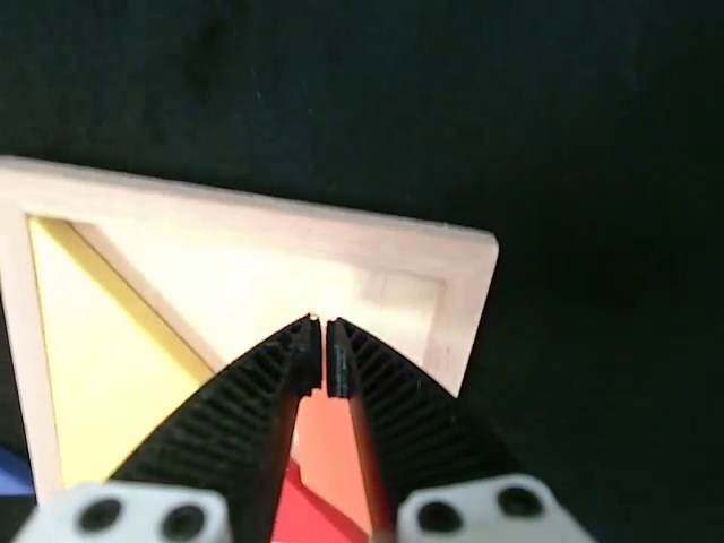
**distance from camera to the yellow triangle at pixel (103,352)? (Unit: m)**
0.15 m

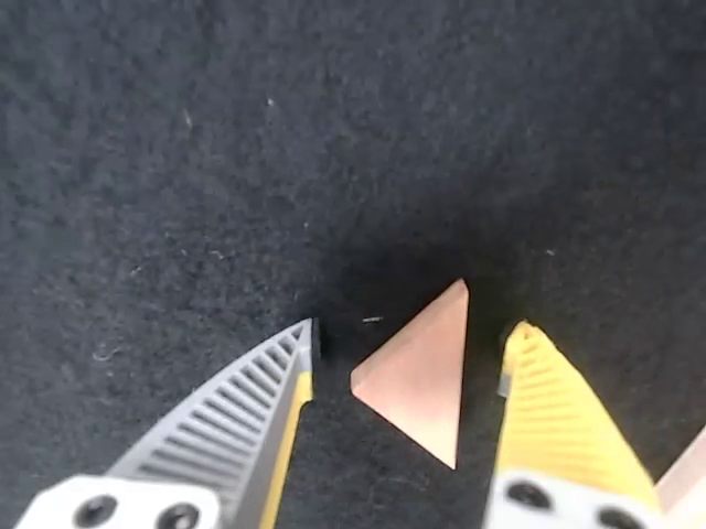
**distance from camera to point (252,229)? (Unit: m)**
0.11 m

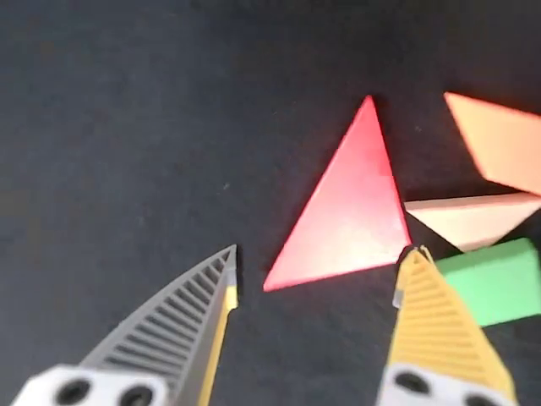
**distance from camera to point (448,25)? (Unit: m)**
0.13 m

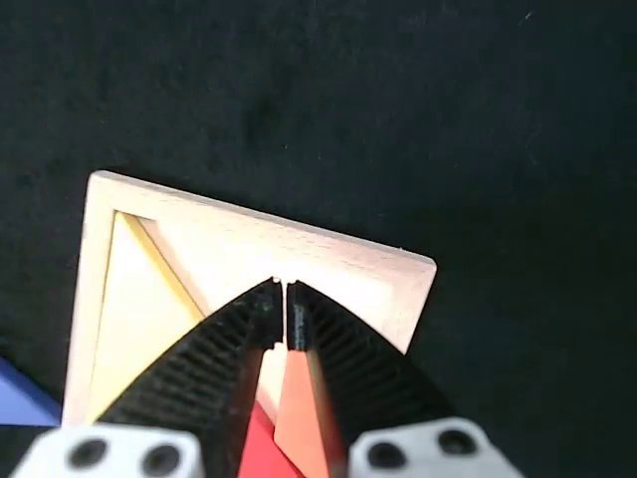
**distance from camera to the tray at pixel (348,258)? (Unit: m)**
0.17 m

